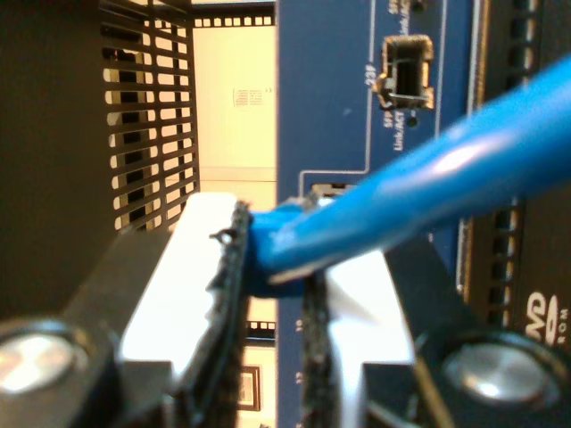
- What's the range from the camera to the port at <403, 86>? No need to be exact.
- 5 in.
